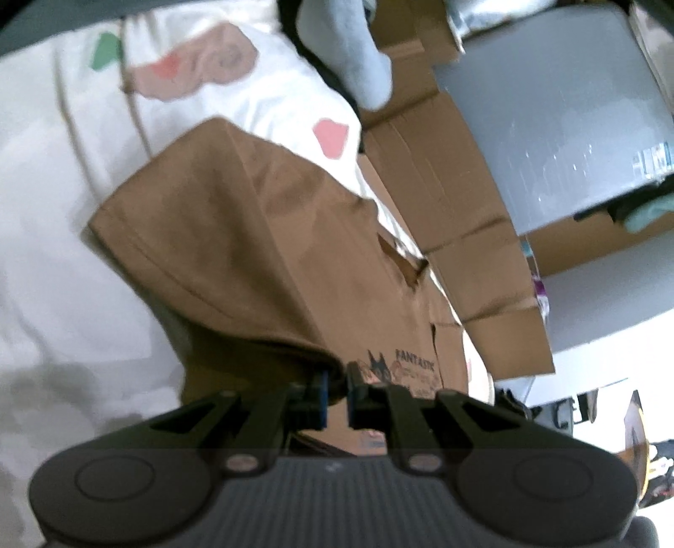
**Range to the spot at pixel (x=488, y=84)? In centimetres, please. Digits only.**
46.7

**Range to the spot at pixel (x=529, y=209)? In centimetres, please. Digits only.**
57.9

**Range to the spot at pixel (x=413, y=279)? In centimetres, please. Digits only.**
51.1

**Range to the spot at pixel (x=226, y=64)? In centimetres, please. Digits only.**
23.8

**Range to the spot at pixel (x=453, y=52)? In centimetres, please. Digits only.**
42.0

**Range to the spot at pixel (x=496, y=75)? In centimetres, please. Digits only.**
45.0

